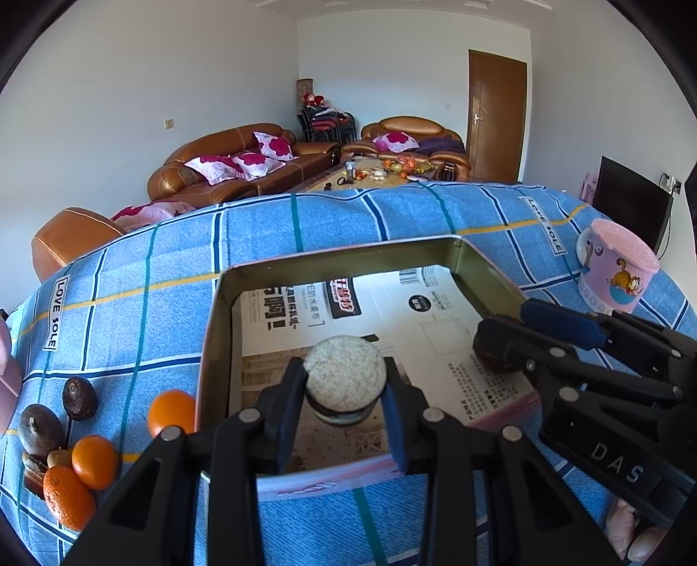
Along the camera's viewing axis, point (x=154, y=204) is 105 cm out.
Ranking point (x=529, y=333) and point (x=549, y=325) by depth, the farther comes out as point (x=549, y=325).
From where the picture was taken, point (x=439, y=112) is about 300 cm away.
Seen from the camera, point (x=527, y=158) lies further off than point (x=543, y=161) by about 44 cm.
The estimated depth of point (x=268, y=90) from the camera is 272 cm.
